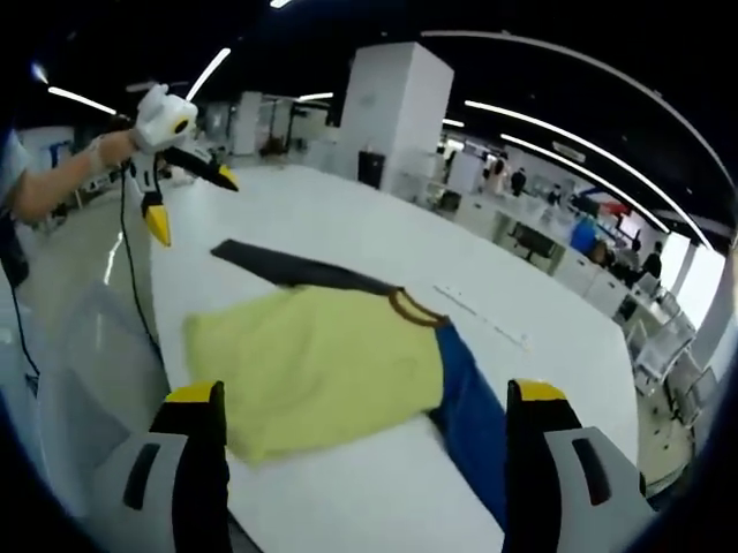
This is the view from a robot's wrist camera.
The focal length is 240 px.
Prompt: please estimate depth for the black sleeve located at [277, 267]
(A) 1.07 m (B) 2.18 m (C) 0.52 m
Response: C

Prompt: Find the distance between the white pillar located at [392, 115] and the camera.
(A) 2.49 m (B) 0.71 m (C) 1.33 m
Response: A

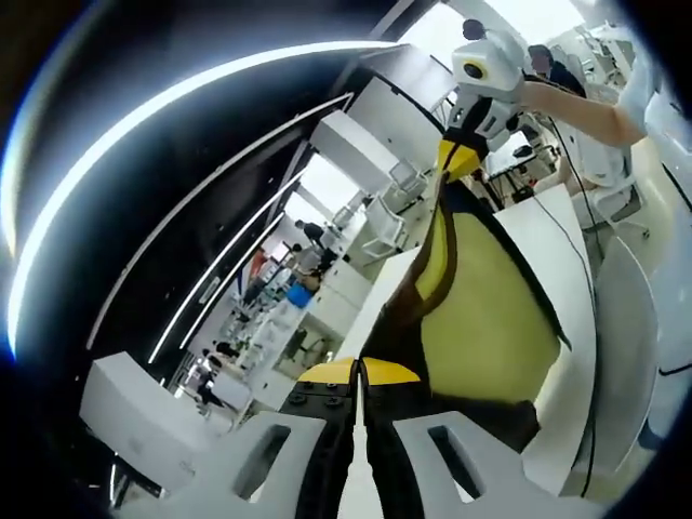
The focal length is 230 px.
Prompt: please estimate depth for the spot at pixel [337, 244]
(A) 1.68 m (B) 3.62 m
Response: B

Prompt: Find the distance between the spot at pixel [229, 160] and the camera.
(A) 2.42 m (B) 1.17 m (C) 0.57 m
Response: A

